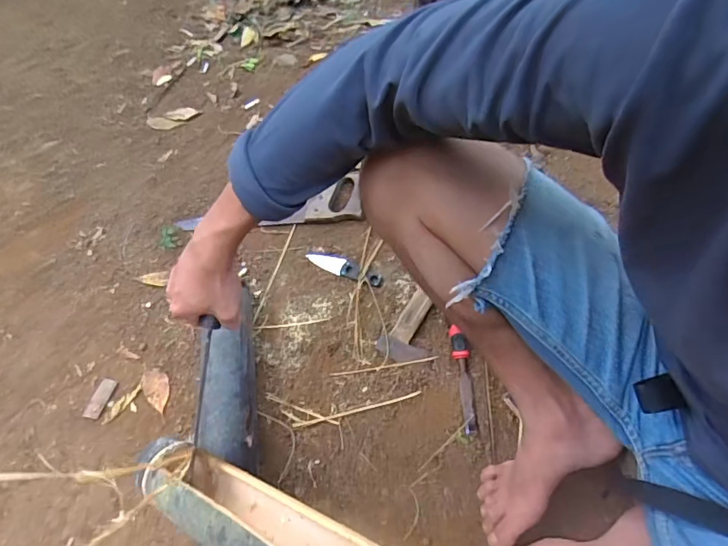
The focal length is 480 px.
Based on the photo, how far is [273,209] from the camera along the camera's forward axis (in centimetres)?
45.3

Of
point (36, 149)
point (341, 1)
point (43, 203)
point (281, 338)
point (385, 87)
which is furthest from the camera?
point (341, 1)

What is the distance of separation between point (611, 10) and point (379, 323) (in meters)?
0.633

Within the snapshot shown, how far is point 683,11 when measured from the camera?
0.666 feet

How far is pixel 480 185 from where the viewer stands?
17.65 inches

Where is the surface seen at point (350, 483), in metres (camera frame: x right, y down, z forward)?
(-0.019, 0.301, 0.688)

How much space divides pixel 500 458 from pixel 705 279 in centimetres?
52.0

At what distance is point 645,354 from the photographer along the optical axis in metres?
0.472

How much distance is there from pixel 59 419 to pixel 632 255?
2.785 feet

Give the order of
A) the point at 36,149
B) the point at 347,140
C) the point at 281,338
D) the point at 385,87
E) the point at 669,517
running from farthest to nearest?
the point at 36,149 → the point at 281,338 → the point at 669,517 → the point at 347,140 → the point at 385,87

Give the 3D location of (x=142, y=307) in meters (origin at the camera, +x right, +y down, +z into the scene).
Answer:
(-0.407, 0.064, 0.883)

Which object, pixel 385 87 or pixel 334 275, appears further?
pixel 334 275

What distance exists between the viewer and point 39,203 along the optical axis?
1049 mm

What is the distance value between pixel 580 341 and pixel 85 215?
997 millimetres

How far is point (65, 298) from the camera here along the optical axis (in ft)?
2.975

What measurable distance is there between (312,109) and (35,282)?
0.820 m

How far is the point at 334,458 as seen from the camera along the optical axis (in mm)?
712

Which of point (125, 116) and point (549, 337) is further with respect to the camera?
point (125, 116)

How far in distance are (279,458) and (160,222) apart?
21.33 inches

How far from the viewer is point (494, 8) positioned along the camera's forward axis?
0.296 m

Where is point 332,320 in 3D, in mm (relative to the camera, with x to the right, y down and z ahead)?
(-54, 82, 829)

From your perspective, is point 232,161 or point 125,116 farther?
point 125,116

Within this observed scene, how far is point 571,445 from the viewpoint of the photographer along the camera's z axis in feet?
1.946
